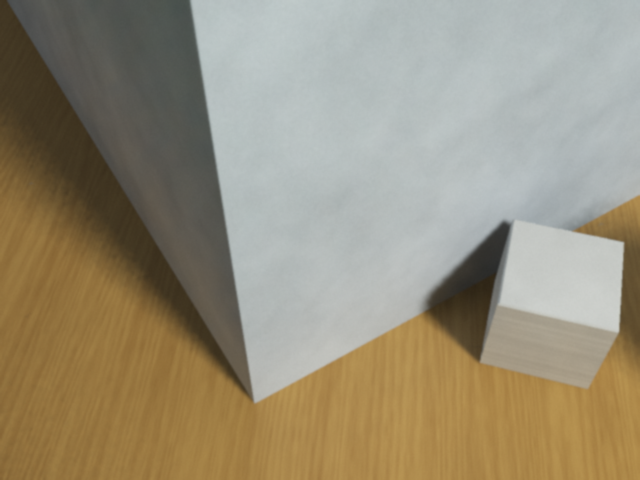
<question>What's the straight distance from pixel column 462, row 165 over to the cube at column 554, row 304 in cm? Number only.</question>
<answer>7</answer>
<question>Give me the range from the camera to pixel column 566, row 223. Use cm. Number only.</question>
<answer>38</answer>
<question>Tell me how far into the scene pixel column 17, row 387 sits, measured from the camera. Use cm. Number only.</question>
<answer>33</answer>
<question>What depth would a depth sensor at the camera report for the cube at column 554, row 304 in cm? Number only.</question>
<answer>30</answer>
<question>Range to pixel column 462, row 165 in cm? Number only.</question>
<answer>29</answer>
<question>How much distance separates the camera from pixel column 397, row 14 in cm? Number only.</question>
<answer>21</answer>
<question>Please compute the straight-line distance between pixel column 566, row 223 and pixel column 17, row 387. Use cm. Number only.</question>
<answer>27</answer>
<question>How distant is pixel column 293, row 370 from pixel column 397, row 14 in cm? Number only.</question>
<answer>17</answer>
